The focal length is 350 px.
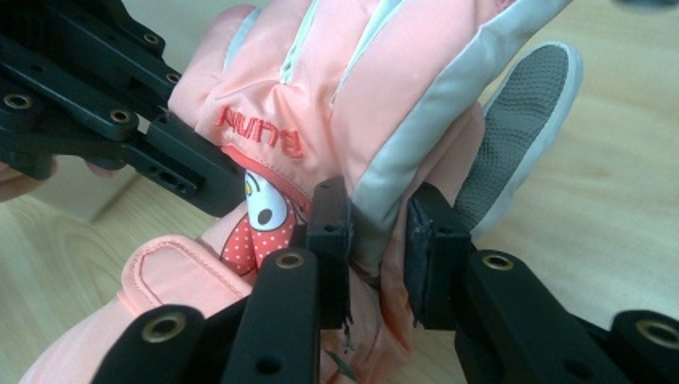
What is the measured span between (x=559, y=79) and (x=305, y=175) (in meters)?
0.086

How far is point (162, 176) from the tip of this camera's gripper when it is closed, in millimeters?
68

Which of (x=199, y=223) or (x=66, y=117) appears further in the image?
(x=199, y=223)

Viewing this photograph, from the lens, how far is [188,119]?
109 millimetres

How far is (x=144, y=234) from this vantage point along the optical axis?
25.0cm

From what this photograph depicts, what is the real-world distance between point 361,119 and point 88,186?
0.853 feet

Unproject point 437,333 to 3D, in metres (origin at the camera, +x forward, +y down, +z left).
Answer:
(0.170, 0.070, -0.049)

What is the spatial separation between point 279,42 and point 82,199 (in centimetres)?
24.0

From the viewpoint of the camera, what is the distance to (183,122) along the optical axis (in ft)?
0.358

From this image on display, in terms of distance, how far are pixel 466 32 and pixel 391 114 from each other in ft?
0.069

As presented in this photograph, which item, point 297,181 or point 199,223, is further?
point 199,223

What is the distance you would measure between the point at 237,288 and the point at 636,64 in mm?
273

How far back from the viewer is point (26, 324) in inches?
9.25

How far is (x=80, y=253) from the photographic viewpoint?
25.5cm

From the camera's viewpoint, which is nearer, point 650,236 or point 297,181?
point 297,181

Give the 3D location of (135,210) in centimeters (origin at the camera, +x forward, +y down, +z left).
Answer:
(26.4, 1.4, 15.5)

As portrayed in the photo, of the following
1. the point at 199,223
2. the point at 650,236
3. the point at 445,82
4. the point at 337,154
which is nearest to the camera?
the point at 445,82

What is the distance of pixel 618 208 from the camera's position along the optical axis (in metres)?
0.178

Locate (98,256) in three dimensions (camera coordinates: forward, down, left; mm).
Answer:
(249, 47, 174)

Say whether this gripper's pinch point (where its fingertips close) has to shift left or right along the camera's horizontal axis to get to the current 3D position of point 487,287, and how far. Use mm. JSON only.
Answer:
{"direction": "right", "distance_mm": 17}

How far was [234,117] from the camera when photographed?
0.100 metres

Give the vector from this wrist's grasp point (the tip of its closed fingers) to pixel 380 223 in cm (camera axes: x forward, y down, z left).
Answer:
(-2.6, 0.1, -0.1)

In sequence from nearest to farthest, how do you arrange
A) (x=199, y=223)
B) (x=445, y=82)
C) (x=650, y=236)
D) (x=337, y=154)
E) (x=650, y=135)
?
(x=445, y=82)
(x=337, y=154)
(x=650, y=236)
(x=650, y=135)
(x=199, y=223)

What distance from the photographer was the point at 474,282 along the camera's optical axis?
6.4cm

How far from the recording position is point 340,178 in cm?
9.3

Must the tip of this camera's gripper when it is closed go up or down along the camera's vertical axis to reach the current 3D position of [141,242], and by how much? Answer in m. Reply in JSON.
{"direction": "down", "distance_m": 0.030}
